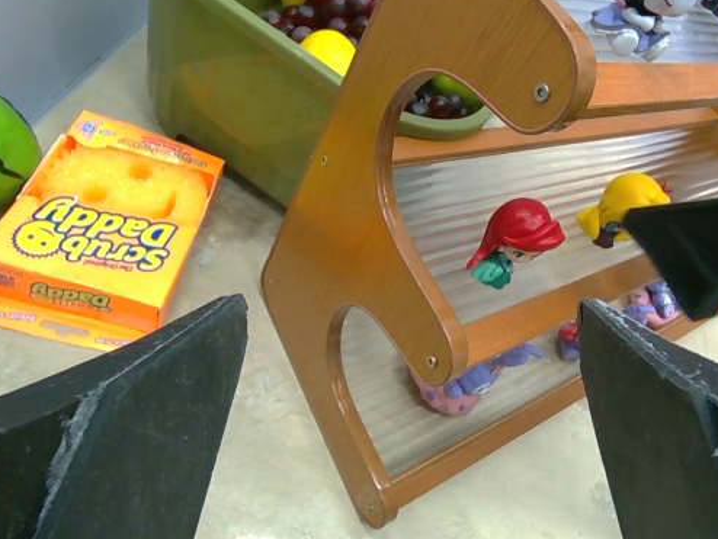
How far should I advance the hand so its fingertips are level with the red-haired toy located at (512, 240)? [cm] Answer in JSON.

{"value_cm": 10.1}

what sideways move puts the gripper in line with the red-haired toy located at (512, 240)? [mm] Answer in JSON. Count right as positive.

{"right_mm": 45}

